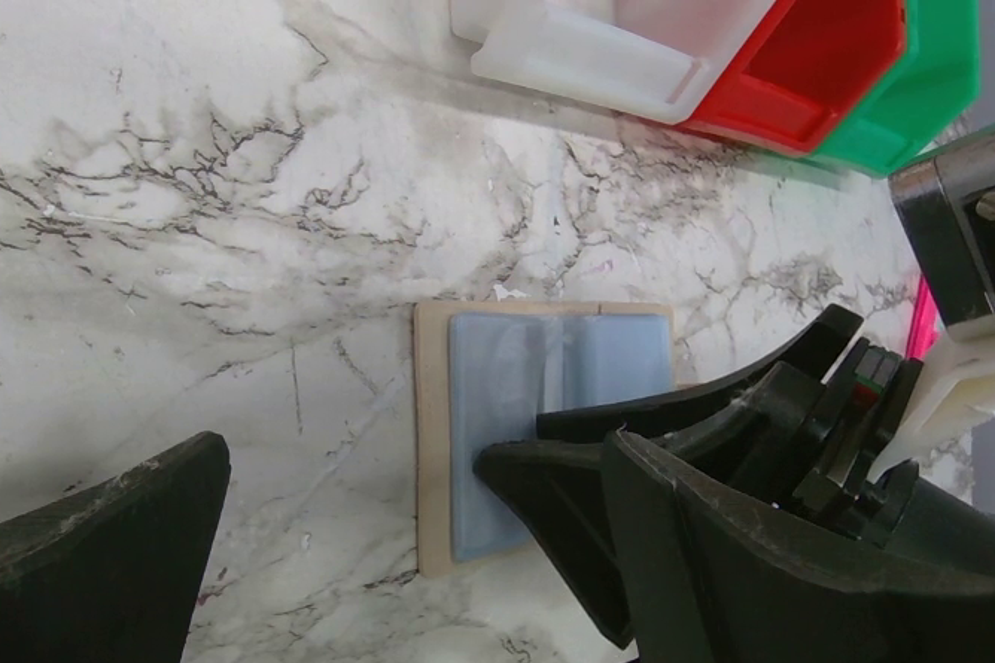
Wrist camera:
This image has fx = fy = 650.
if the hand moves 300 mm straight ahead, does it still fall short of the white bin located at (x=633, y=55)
no
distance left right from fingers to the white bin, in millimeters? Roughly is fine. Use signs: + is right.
79
